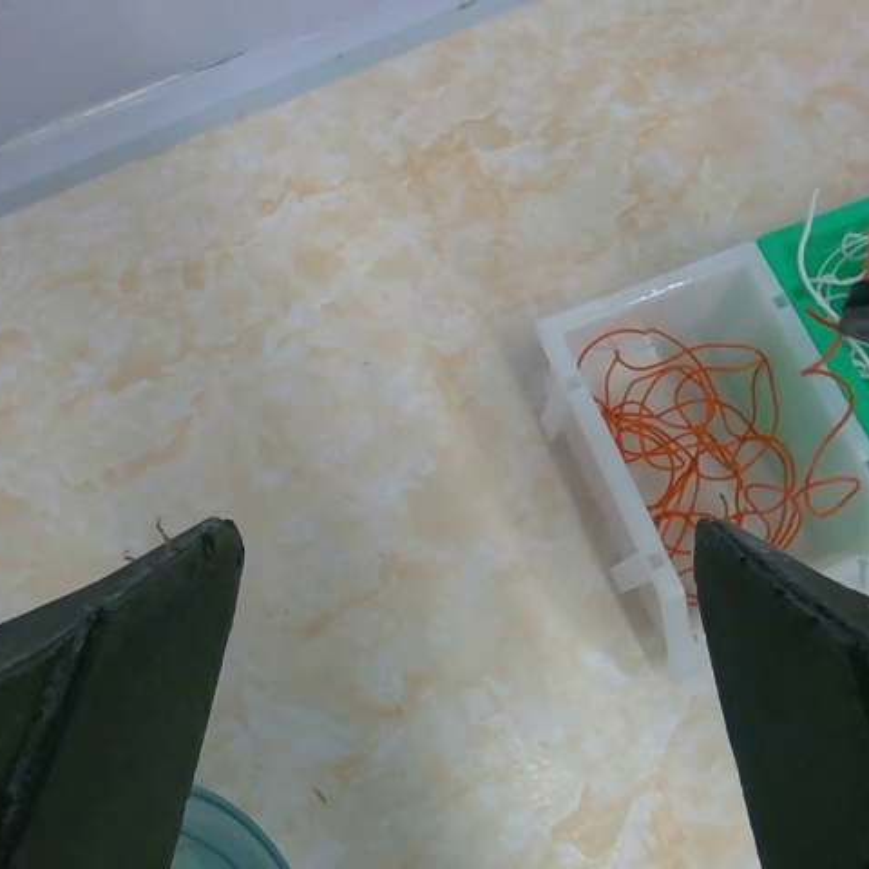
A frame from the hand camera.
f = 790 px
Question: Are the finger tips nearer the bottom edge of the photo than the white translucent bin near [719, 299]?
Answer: yes

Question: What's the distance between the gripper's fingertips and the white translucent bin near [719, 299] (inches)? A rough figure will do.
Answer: 12 in

